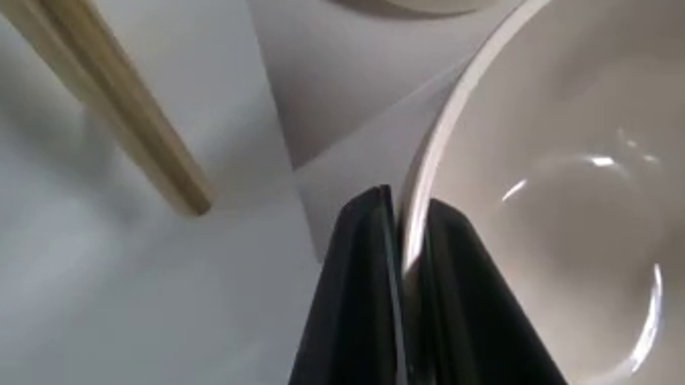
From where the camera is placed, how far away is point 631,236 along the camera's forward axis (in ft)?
0.582

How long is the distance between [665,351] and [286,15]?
0.256 metres

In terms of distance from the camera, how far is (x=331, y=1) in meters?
0.359

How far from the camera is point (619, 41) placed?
0.492 ft

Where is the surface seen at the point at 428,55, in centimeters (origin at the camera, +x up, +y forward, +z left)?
(7.2, 35.8, -4.6)

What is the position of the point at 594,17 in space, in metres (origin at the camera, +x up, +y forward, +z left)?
(0.036, 0.140, -0.052)

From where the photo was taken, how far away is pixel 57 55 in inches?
4.35

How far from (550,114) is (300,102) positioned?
0.200 metres

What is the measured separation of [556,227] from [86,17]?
122 millimetres

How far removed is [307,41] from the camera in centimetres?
35.4

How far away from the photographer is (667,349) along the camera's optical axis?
176mm

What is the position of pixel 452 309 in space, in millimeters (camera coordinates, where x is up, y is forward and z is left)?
(-16, 90, -15)

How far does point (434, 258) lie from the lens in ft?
0.332

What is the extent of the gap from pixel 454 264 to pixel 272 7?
287mm

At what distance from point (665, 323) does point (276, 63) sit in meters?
0.236

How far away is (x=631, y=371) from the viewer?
6.91 inches

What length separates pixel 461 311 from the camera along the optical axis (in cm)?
9.0

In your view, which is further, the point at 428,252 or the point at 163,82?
the point at 163,82
